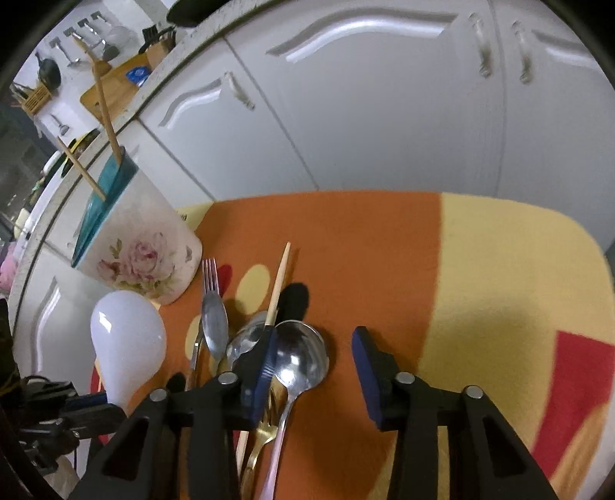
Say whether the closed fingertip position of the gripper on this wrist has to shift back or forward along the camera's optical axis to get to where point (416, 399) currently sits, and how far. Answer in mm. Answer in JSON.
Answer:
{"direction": "back", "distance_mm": 64}

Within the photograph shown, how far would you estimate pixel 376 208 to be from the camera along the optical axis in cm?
16.6

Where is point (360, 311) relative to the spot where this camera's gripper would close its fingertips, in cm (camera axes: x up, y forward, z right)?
(1.4, 0.6, 2.9)

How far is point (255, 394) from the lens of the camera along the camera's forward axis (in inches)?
2.79

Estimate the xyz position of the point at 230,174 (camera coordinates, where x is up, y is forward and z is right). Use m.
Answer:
(0.303, 0.652, -0.243)

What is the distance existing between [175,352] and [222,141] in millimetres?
551

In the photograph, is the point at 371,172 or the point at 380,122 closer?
the point at 380,122

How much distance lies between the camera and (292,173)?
57.3 centimetres

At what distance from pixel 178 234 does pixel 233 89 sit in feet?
1.195

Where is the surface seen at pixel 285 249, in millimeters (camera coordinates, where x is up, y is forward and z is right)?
(18, 176, -19)

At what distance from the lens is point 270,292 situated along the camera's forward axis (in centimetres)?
17.0

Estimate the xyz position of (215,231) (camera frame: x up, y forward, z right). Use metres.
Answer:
(0.046, 0.245, -0.105)

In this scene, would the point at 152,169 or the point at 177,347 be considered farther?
the point at 152,169

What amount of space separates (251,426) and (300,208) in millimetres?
173

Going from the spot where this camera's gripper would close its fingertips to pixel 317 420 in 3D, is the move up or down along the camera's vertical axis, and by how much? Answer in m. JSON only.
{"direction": "down", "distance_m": 0.045}

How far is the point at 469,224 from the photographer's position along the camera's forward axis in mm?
128

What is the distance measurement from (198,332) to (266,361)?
116mm

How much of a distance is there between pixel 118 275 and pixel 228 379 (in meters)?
0.164

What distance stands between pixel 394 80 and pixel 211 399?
434 mm

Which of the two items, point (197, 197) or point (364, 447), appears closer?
point (364, 447)

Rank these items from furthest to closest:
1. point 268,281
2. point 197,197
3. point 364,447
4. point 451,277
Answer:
1. point 197,197
2. point 268,281
3. point 451,277
4. point 364,447

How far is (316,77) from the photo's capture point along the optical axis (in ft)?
1.008

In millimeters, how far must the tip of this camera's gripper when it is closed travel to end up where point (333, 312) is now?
22

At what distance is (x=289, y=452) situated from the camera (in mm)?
108

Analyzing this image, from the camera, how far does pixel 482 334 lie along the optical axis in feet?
0.321

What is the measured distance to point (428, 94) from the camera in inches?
10.29

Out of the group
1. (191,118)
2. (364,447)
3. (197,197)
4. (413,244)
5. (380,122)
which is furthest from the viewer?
(197,197)
